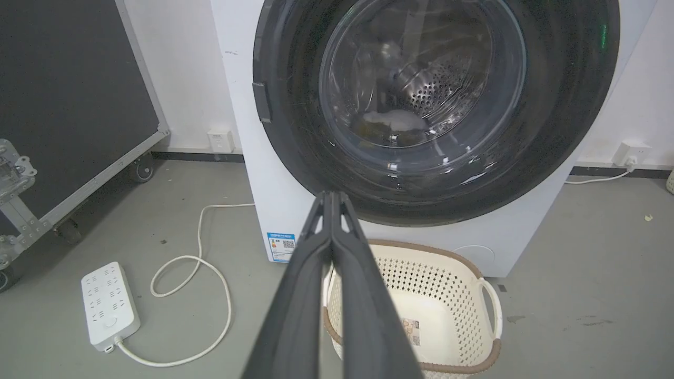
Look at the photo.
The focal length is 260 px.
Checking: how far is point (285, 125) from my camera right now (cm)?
Around 42.6 cm.
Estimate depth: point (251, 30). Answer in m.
Around 0.375 m.
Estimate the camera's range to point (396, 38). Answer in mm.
Around 387 mm.
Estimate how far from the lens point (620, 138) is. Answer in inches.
Around 37.3 in.
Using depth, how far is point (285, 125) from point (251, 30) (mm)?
Around 145 mm.
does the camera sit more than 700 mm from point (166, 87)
Yes.
